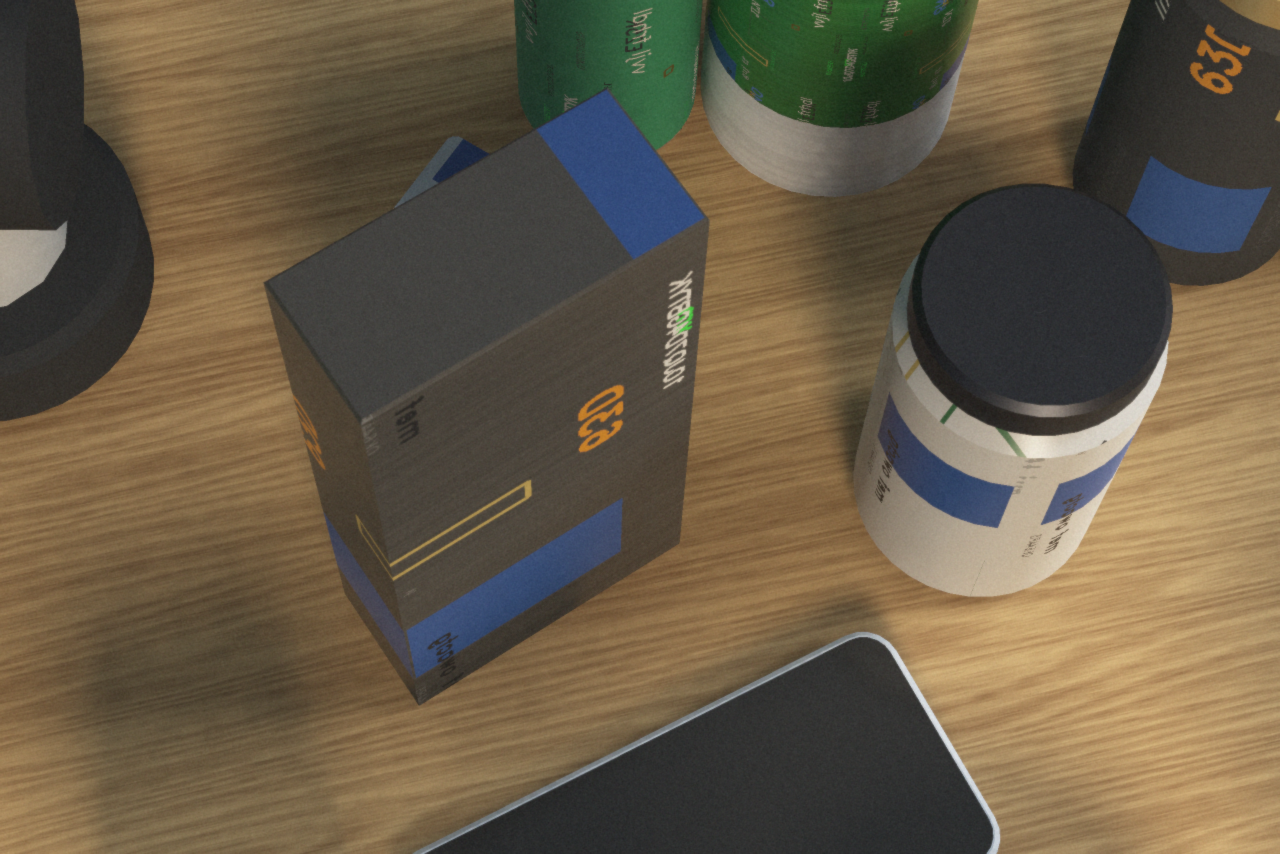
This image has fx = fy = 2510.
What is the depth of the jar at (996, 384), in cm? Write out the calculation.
Physical size ≈ 6.5 cm
Opposite edges: (887, 329), (1126, 449)
Apparent size = √((1126 − 887)² + (449 − 329)²) = 267 px
Distance = focal length × physical size / apparent size = 2510 × 6.5 / 267 = 61.1 cm
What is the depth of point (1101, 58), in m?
0.762
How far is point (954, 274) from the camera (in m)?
0.593
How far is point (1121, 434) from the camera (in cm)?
60.1
